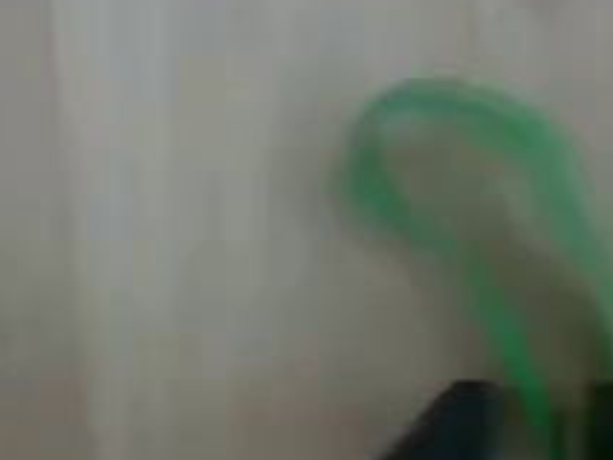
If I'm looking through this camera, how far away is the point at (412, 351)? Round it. Roughly 10 centimetres.
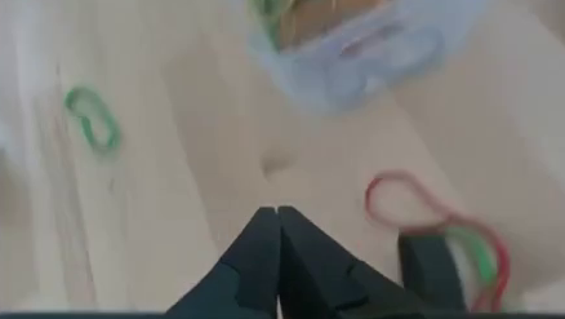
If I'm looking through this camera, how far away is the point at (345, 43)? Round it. Roughly 21 centimetres.
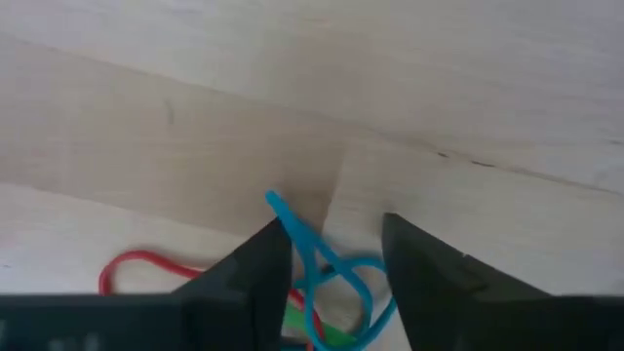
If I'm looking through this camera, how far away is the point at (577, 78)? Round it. Roughly 9 centimetres.
